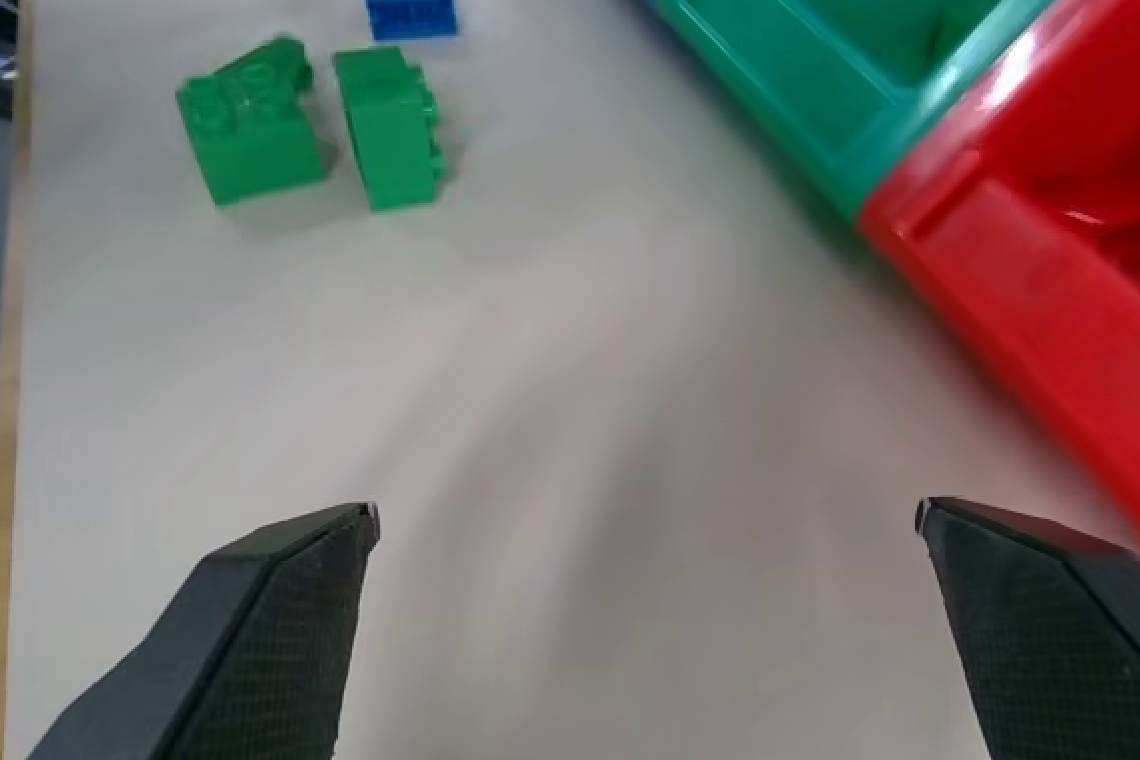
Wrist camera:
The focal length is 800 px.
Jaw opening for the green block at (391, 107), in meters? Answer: Roughly 0.024 meters.
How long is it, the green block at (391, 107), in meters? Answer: I make the green block at (391, 107) about 0.041 meters.
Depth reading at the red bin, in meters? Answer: Somewhere near 0.162 meters.
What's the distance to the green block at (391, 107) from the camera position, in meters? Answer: About 0.202 meters from the camera.
